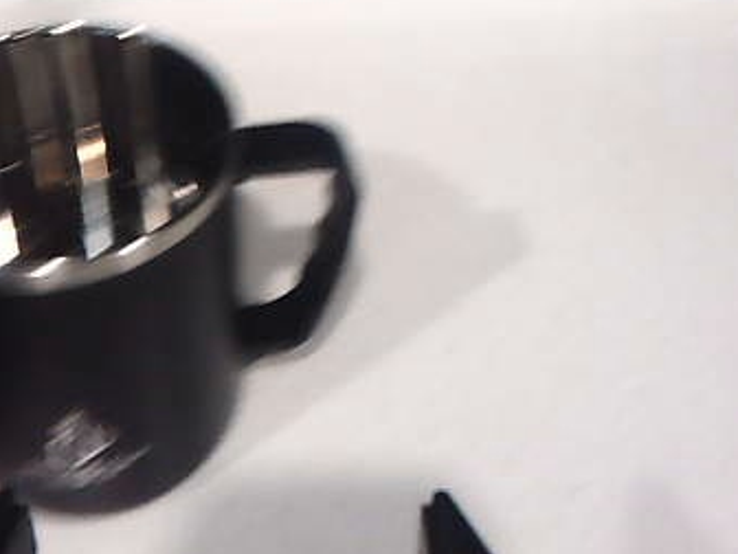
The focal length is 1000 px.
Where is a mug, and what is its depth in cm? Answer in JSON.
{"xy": [60, 165], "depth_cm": 28.1}
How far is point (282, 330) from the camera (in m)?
0.295
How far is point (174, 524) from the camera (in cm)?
28.1
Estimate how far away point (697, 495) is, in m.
0.291
